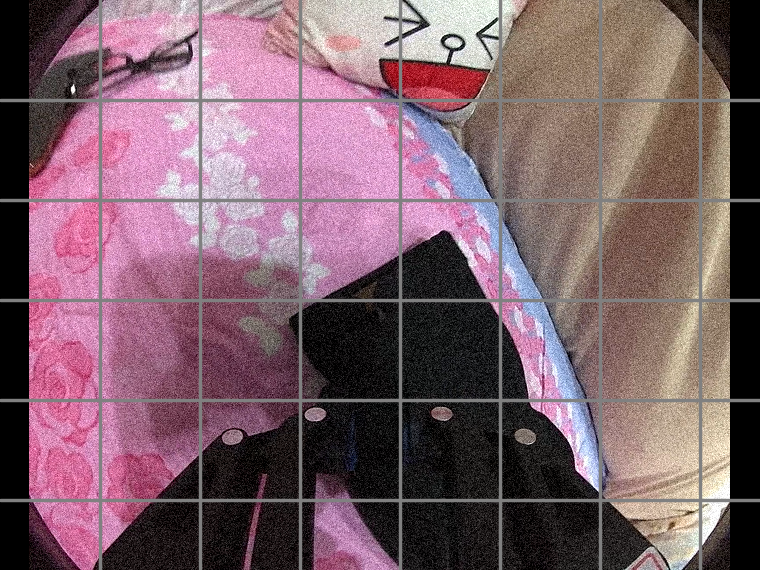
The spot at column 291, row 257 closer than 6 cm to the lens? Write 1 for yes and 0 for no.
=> 0
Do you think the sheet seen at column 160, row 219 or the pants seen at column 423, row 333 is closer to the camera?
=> the sheet
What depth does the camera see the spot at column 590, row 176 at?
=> 28.1 cm
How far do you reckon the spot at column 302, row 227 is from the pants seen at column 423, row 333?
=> 9.3 cm
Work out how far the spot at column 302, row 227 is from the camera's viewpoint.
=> 14.9 cm
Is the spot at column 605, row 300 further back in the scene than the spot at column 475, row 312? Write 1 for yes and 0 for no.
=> 1
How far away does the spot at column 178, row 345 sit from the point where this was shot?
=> 8.3 cm
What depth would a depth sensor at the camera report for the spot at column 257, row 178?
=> 13.9 cm
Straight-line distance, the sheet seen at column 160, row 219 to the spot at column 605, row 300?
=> 52.9 cm
